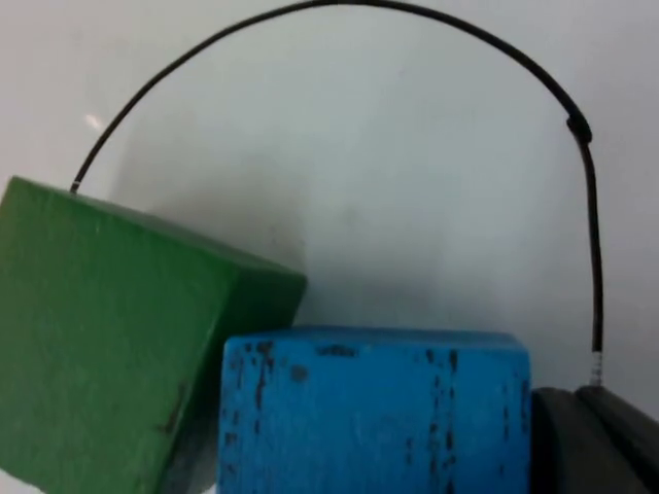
[request] How far does the camera sit from the blue cube at column 376, row 412 (cm)? Round it.
[reply] 10 cm
[request] Out of the circle at column 592, row 257 and the green cube at column 113, row 329, which is closer in?
[reply] the green cube
[request] Going by depth from the camera, is the spot at column 629, row 244 the nearer one relative to the spot at column 203, row 77?
[reply] yes
[request] Is the spot at column 385, row 251 at a shallower depth than the spot at column 328, row 446?
[reply] no
[request] Which has the lower depth value, the spot at column 71, row 241 or the spot at column 530, row 62?
[reply] the spot at column 71, row 241
[request] How far from the camera would you say the spot at column 566, row 469 is (cm)? Round it.
[reply] 9 cm
[request] what's the real distance the circle at column 592, row 257 to the green cube at column 113, row 329
(Unit: cm) Round it.
[reply] 11 cm
[request] distance the spot at column 530, row 62 and the blue cube at column 376, row 412
(Unit: cm) Round it.
[reply] 10 cm
